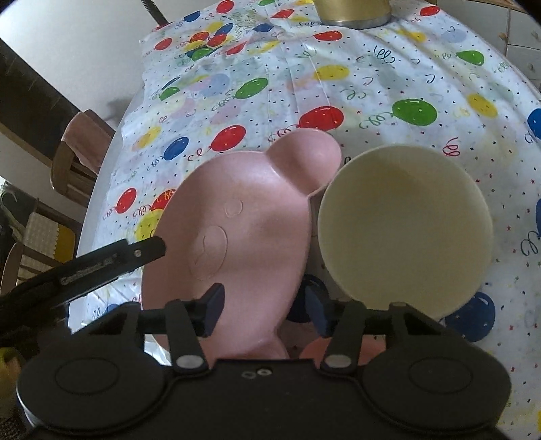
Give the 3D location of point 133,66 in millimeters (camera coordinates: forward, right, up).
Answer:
(703, -498, 615)

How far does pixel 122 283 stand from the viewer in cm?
27.8

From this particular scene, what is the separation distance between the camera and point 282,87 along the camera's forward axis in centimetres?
29.9

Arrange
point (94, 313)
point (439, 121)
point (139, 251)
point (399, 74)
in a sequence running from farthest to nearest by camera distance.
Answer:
point (94, 313), point (399, 74), point (439, 121), point (139, 251)

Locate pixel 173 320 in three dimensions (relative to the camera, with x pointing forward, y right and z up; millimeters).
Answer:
(76, -31, -30)

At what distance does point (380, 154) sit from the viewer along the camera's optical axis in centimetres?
15.2

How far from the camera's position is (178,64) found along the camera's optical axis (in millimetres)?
473

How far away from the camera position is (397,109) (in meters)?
0.218

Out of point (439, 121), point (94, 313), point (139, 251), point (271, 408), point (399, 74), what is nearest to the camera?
point (271, 408)

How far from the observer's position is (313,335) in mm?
175

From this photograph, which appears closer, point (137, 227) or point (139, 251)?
point (139, 251)

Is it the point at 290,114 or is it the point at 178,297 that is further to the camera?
the point at 290,114

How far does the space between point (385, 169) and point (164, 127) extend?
362mm

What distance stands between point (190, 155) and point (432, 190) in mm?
282

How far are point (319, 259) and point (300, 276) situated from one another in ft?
0.116

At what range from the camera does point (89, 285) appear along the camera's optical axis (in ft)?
0.413

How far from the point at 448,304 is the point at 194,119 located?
0.379 metres

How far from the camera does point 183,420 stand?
37 millimetres

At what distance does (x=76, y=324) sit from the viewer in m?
0.297

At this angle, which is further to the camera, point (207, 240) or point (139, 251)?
point (207, 240)

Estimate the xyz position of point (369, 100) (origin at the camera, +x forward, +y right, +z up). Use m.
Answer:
(0.236, 0.115, 0.144)

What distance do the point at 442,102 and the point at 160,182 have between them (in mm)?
368

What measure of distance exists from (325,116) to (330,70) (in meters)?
0.096
